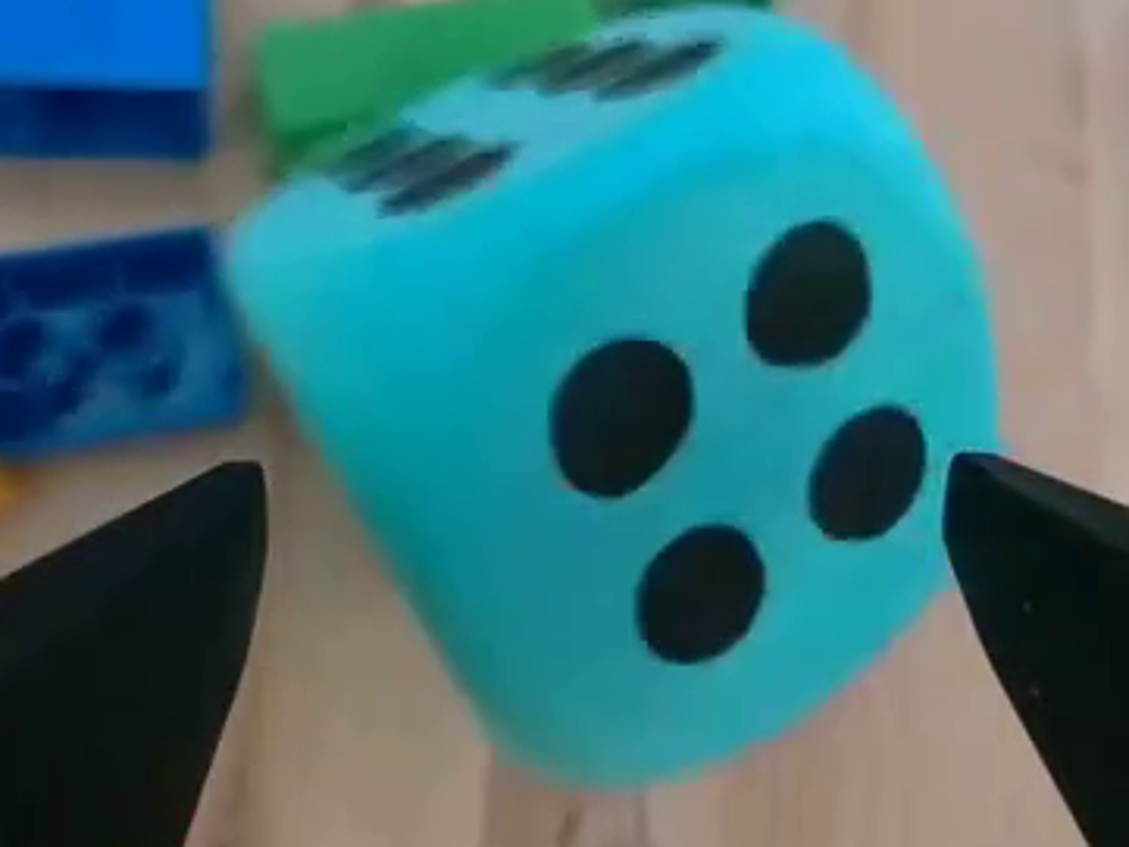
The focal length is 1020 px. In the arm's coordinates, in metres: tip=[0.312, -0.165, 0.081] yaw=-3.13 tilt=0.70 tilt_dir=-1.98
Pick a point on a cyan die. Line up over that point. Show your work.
Cyan die: pixel (627, 557)
Going straight down, the gripper lands at: (577, 495)
Gap right in the image: about 0.008 m
Gap up in the image: about -0.007 m
Image right, in the arm's axes = (cos(yaw), sin(yaw)) = (cos(-3.13), sin(-3.13)) = (-1.000, -0.012)
Image up, in the arm's axes = (-sin(yaw), cos(yaw)) = (0.012, -1.000)
Move = gap right * image right + gap up * image up = 0.008 * (-1.000, -0.012) + (-0.007) * (0.012, -1.000) = (-0.008, 0.007) m
Goal = tip + move = (0.312, -0.165) + (-0.008, 0.007) = (0.304, -0.158) m
Length of the move = sqrt((-0.008)^2 + 0.007^2) = 0.011 m
Lined up before moving (within 0.02 m)? 0.011 < 0.02, so yes
